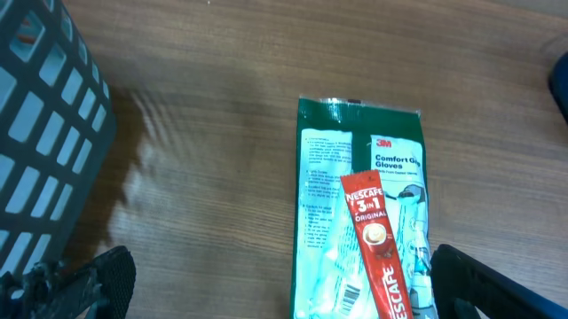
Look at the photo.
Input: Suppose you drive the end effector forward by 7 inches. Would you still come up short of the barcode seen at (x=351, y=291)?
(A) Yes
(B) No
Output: (B) No
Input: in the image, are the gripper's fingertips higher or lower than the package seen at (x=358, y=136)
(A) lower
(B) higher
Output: (A) lower
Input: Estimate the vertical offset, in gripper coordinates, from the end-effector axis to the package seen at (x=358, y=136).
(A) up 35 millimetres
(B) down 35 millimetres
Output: (B) down 35 millimetres
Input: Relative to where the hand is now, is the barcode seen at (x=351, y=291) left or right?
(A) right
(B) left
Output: (A) right
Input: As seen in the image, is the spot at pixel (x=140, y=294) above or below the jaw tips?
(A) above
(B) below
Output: (B) below
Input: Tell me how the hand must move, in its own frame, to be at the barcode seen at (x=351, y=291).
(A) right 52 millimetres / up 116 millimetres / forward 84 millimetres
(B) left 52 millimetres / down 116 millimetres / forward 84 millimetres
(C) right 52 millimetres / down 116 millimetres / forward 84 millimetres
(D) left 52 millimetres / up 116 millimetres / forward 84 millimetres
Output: (C) right 52 millimetres / down 116 millimetres / forward 84 millimetres
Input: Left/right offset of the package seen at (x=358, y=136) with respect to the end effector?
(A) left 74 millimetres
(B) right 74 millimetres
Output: (B) right 74 millimetres
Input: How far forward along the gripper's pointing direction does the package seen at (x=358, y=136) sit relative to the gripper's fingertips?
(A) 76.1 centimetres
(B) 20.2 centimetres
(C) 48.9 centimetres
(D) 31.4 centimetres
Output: (B) 20.2 centimetres
